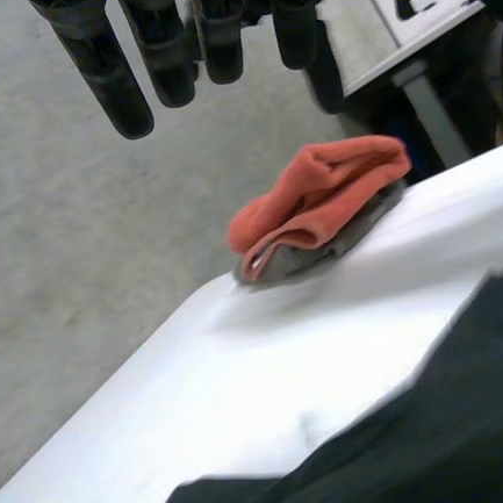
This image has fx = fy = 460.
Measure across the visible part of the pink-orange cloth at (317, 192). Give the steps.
True span ≈ 23.8 cm
Opposite edges: (242, 258), (383, 136)
Span in pixels = √((383 - 242)² + (258 - 136)²) = 186 px
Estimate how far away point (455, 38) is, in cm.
156.0
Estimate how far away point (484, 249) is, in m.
0.371
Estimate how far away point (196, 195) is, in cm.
100.3
